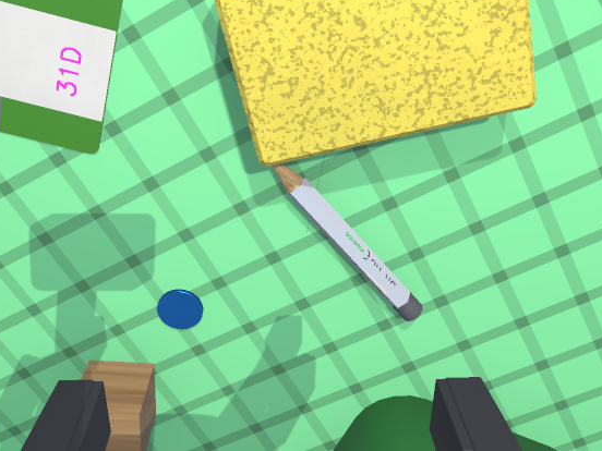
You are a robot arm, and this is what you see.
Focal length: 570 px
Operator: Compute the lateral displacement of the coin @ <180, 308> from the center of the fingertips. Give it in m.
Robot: Best guess: 0.039 meters to the left.
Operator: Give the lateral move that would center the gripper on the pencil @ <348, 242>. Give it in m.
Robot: 0.033 meters to the right, roughly.
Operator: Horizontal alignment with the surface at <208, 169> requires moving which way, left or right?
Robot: Confirmed: left.
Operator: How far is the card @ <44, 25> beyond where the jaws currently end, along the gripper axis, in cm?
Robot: The card @ <44, 25> is 11.7 centimeters ahead.
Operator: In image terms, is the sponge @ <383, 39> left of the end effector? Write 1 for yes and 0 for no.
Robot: 0
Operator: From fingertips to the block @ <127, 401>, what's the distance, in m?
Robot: Something like 0.145 meters.
